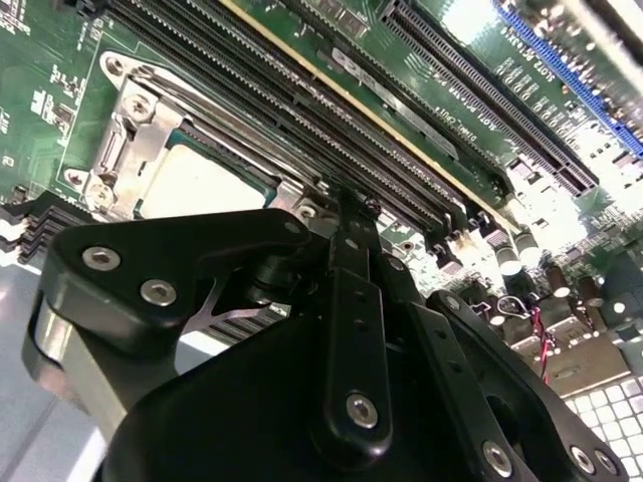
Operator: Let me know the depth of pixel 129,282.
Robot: About 2.8in from the camera.
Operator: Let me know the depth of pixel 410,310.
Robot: About 3.8in from the camera.
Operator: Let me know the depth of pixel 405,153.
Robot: About 5.4in from the camera.
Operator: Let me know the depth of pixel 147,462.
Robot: About 2.0in from the camera.
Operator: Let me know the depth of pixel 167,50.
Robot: About 4.8in from the camera.
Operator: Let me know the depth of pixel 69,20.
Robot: About 4.8in from the camera.
